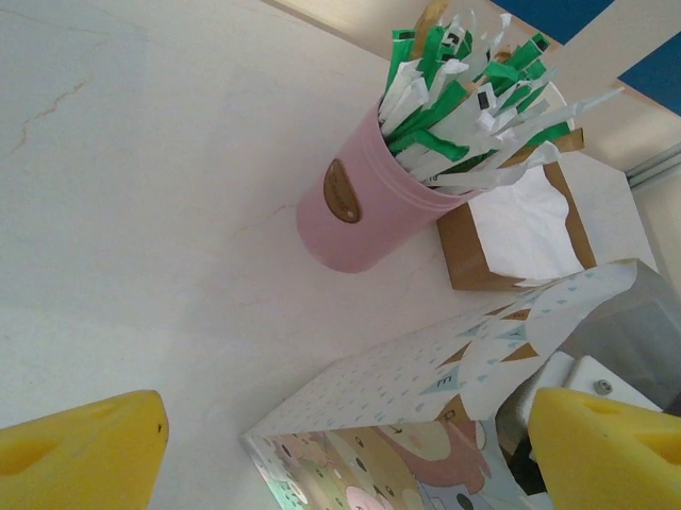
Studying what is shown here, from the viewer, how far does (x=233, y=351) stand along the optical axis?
13.45 inches

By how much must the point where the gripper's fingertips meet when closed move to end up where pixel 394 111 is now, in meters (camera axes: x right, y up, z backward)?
(0.033, 0.128, -0.178)

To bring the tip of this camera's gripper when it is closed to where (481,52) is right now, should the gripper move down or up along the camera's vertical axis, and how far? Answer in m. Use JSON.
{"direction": "up", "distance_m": 0.164}

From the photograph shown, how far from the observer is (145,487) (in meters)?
0.086

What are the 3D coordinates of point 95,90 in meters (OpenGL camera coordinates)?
(-0.222, 0.148, -0.374)

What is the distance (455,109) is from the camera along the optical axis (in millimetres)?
243

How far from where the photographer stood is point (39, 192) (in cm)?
32.0

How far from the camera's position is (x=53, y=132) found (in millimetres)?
343

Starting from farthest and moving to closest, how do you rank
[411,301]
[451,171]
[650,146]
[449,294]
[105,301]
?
[650,146] → [449,294] → [411,301] → [105,301] → [451,171]

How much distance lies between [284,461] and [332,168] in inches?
8.81

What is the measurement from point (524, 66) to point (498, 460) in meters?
0.276

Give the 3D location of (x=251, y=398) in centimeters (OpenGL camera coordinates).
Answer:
(-7.1, -11.6, -33.3)

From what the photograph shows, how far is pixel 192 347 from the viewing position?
0.328m

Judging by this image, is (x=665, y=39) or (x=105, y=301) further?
(x=665, y=39)

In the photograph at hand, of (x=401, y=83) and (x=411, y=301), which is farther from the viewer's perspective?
(x=411, y=301)

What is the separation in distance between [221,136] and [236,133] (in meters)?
0.017

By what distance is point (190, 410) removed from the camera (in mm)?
310

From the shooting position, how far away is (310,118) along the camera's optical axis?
0.485 metres

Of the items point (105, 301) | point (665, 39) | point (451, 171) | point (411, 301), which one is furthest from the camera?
point (665, 39)

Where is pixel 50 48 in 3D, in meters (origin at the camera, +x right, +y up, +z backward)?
(-0.260, 0.185, -0.371)

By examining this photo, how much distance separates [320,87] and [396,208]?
0.269m

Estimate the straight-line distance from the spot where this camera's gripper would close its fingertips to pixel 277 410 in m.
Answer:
0.248

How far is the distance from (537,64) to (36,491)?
1.103 feet

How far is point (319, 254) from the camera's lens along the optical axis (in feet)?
1.333

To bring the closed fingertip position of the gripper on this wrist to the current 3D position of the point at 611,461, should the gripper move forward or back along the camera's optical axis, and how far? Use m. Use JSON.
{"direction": "back", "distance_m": 0.027}

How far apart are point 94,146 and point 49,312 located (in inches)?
5.83

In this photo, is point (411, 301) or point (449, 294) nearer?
point (411, 301)
